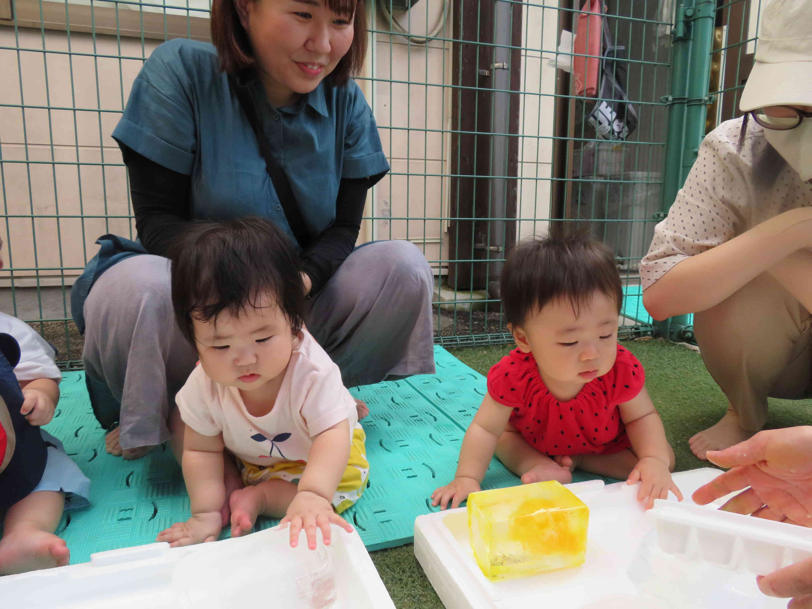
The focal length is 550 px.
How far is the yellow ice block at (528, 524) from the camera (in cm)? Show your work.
Edges: (467, 524), (588, 524)
Real size: about 13.8 cm
Size in the image = 588 - 467 = 121 px
Depth = focal length * real size / size in the image = 550 * 13.8 / 121 = 62.7 cm
